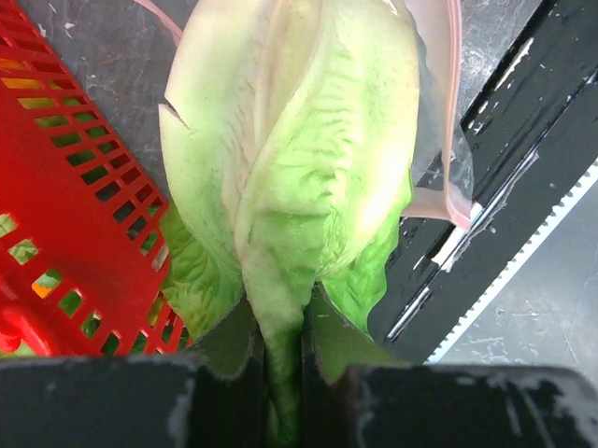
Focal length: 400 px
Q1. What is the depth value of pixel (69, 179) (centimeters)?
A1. 25.4 cm

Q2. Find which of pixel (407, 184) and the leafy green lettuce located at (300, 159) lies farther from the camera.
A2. Pixel (407, 184)

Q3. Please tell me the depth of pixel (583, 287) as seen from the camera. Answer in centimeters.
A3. 40.1 cm

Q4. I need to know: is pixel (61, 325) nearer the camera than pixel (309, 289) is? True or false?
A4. False

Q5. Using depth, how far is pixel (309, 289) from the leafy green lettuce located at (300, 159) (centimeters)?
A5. 3.2 cm

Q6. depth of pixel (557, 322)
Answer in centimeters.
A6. 41.7 cm

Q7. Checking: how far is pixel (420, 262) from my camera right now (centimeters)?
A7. 39.8 cm

